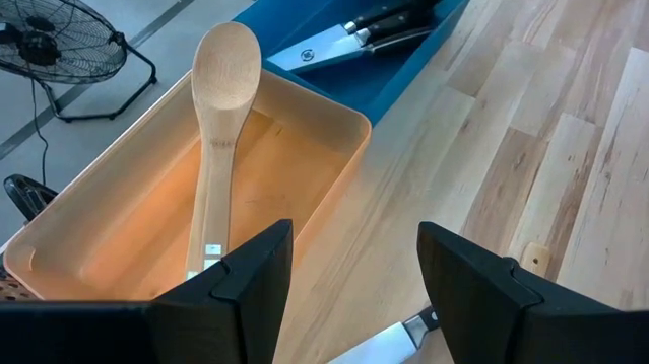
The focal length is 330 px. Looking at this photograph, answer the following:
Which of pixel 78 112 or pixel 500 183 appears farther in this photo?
pixel 78 112

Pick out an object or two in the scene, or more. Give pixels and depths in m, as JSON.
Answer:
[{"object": "pale wooden spoon", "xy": [217, 131], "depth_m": 0.293}]

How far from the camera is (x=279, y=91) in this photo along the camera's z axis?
33.6 cm

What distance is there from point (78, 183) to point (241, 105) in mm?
156

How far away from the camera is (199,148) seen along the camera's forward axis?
0.360m

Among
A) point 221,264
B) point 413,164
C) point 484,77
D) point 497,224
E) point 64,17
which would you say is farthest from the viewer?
point 64,17

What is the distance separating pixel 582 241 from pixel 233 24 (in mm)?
385

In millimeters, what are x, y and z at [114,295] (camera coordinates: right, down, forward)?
(-188, 102, 291)

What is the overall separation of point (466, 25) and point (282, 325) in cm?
43.2

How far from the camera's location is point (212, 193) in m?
0.279

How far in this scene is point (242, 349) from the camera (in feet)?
0.204

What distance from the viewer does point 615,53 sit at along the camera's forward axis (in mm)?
405

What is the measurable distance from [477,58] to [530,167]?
0.526ft

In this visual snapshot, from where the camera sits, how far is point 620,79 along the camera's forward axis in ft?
1.263

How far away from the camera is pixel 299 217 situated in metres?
0.320

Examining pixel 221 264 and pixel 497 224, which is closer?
pixel 221 264

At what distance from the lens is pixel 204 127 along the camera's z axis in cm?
29.7

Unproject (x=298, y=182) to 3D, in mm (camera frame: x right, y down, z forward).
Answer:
(-27, 0, 338)
